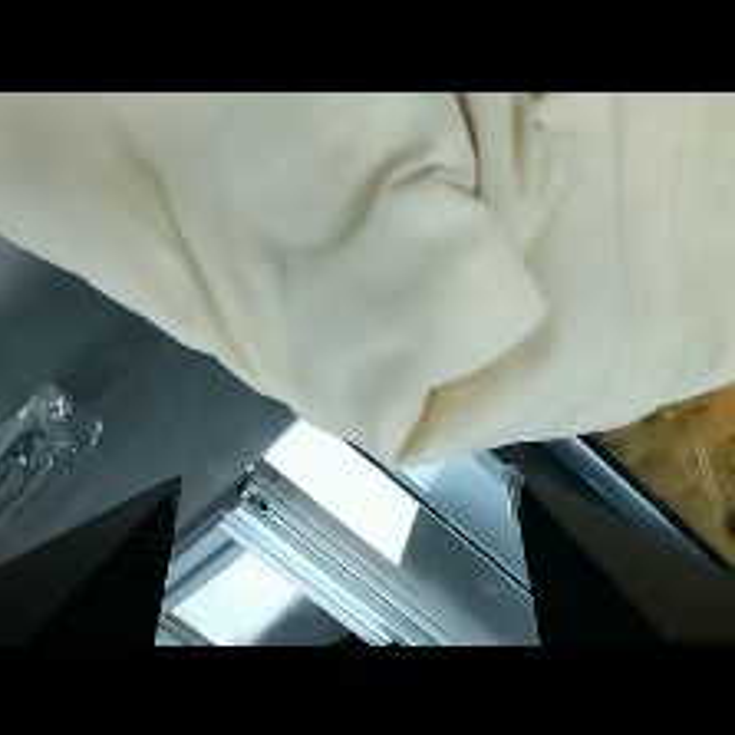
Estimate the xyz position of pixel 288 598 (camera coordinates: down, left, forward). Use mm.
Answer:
(121, 41, 412)

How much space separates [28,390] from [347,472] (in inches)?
6.40

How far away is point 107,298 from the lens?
0.345 meters

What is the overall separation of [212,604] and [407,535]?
0.416 feet

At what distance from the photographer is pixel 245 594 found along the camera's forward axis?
418mm

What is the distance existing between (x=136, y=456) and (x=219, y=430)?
0.170 ft

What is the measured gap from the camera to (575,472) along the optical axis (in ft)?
1.090

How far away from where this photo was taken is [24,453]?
40.4 centimetres

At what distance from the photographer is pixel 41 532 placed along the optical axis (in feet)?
1.422

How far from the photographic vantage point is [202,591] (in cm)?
42.5

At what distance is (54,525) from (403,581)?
195mm

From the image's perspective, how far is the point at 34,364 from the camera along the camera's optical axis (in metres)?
0.372

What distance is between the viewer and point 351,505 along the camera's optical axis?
0.370 metres

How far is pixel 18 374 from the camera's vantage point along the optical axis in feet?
1.239

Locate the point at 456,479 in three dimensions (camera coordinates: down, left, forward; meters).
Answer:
(0.049, -0.039, 0.348)

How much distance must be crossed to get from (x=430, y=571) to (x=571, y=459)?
9.6 centimetres

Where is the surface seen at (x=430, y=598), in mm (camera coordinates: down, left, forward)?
(114, -31, 389)
